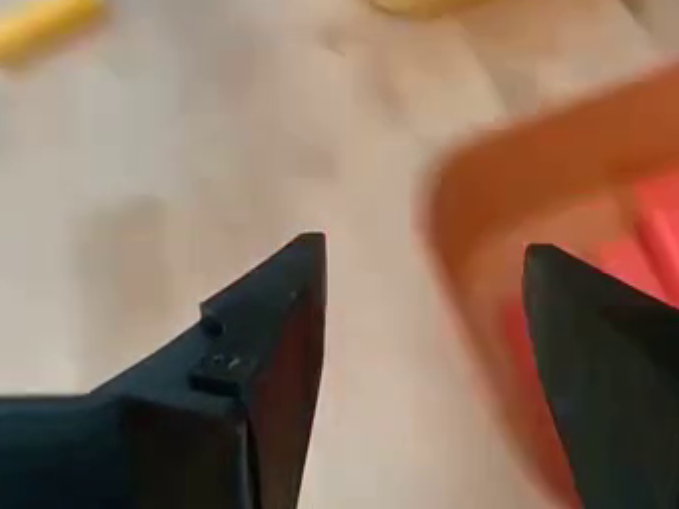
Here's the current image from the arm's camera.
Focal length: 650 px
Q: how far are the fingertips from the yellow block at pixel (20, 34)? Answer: I'd put it at 0.363 m.
